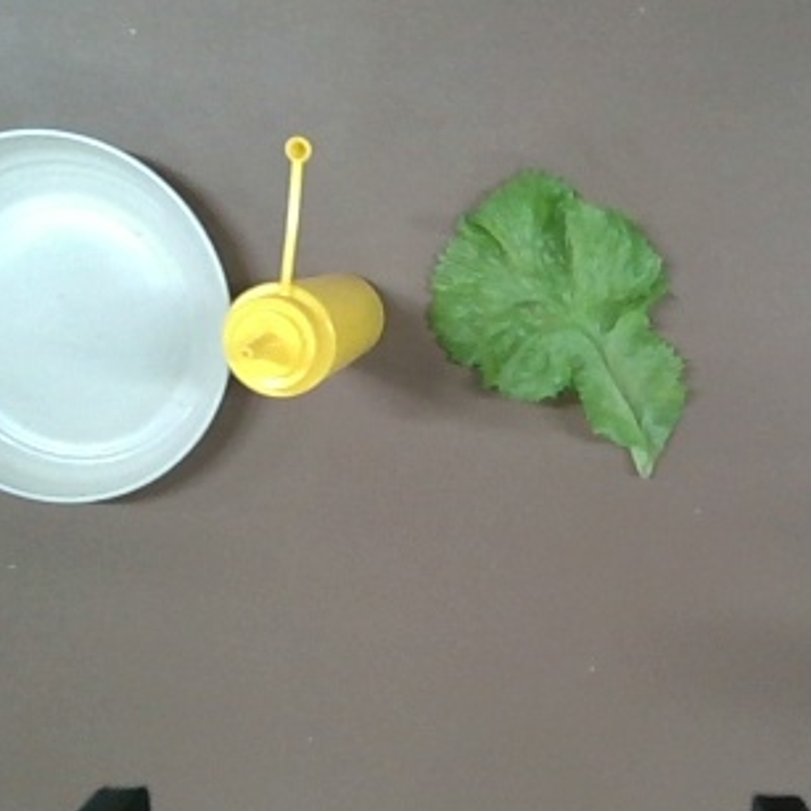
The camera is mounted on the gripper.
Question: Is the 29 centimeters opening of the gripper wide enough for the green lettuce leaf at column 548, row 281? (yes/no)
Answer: yes

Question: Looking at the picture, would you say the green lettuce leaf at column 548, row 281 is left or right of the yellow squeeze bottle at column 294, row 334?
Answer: right

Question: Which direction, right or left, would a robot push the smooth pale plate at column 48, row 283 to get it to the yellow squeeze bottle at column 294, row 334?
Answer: right

